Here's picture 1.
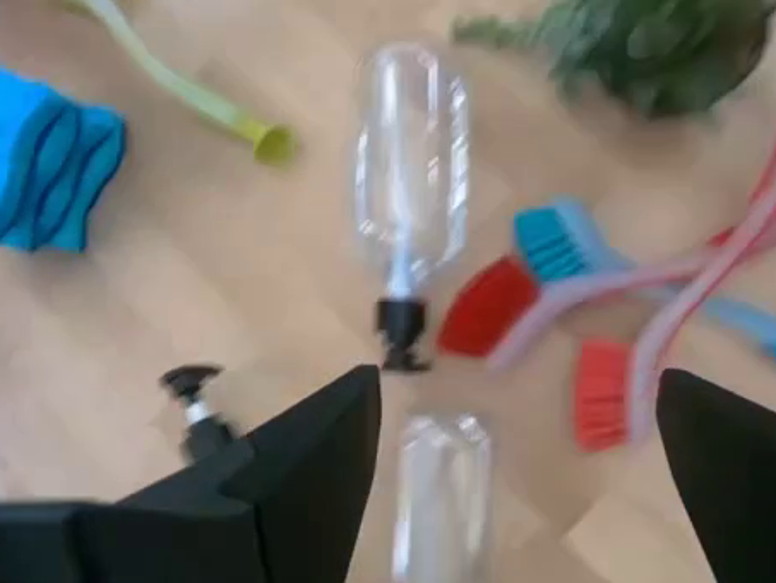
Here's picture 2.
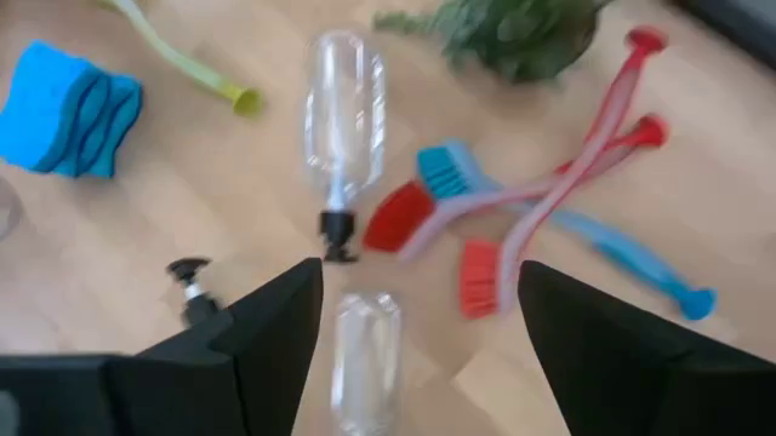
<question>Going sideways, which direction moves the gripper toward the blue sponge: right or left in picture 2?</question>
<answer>Left.</answer>
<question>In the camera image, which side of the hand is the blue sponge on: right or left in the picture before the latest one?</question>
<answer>Left.</answer>
